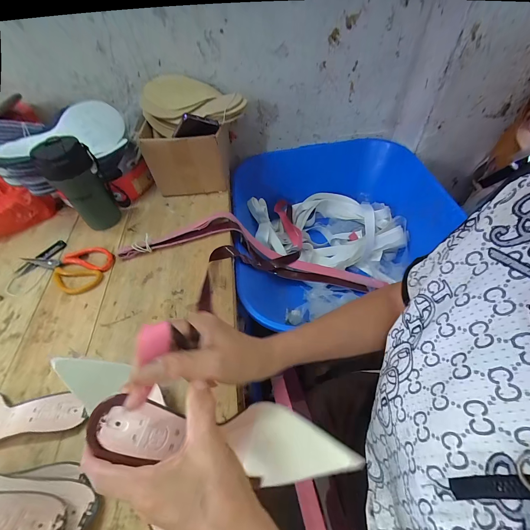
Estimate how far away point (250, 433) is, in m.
0.22
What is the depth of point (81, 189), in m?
0.53
